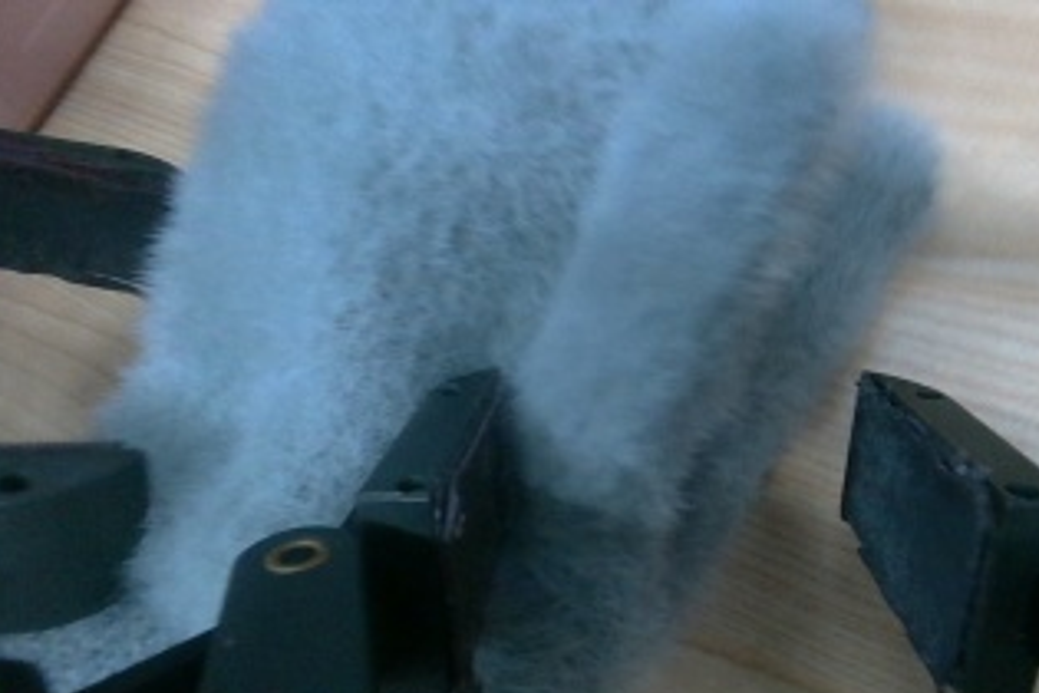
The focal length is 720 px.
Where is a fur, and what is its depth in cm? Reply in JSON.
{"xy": [582, 193], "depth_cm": 9.1}
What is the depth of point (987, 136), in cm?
14.2
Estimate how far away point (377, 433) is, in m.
0.09
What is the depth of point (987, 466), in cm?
7.1
